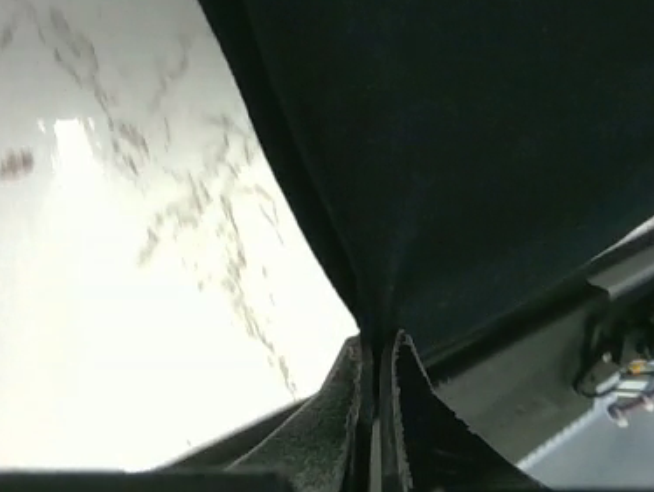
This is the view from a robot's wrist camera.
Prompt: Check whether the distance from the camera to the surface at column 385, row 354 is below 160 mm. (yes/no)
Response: Yes.

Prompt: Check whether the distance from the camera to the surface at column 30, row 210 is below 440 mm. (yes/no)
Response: Yes.

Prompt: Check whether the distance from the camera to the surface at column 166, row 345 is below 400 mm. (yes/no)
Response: Yes.

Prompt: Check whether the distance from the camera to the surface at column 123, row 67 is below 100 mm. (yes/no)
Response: No.

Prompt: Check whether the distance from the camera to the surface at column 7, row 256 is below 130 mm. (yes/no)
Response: No.

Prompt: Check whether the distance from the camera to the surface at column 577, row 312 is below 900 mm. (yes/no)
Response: Yes.

